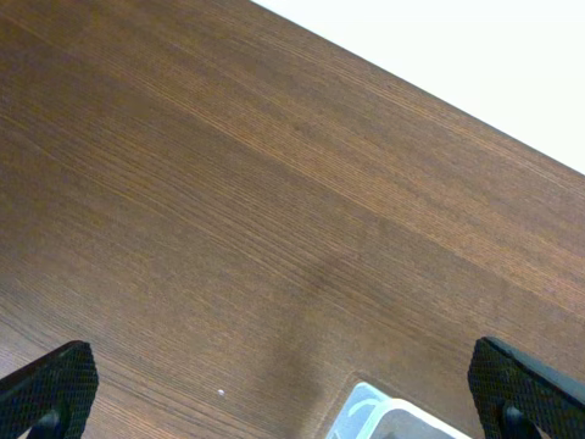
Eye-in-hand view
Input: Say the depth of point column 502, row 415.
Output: about 8.4cm
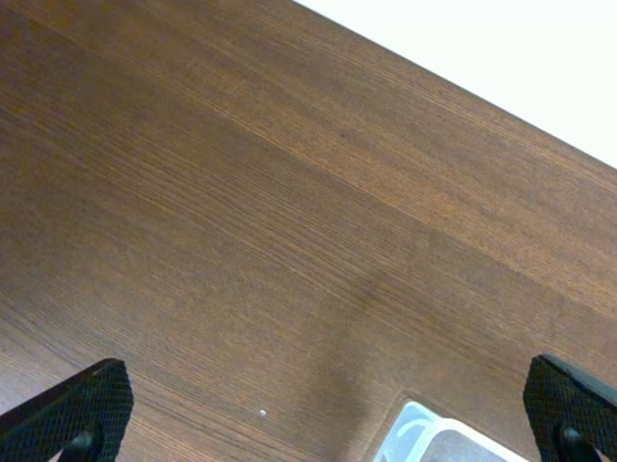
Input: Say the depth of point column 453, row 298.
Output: about 40.1cm
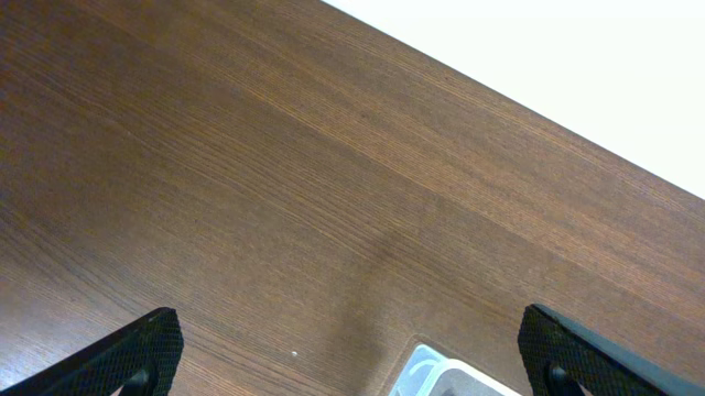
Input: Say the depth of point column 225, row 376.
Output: about 37.0cm
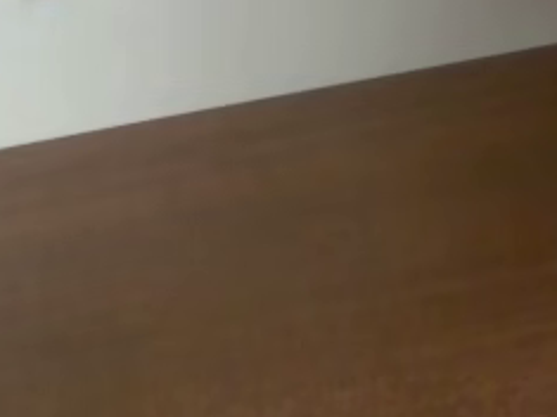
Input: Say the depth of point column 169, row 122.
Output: about 62.3cm
